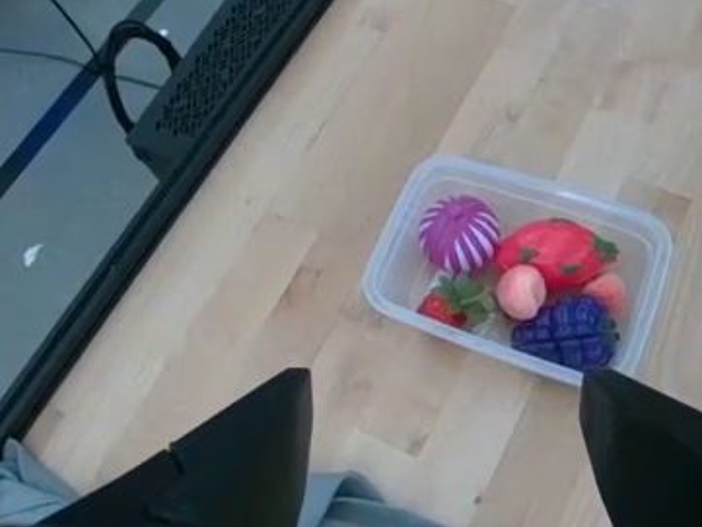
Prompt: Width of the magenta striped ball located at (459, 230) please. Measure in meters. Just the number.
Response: 0.053

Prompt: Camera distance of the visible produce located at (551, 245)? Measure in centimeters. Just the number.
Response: 39.6

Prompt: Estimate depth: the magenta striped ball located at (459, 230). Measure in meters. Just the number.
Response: 0.414

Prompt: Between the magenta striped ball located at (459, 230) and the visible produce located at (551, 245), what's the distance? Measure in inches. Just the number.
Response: 2.3

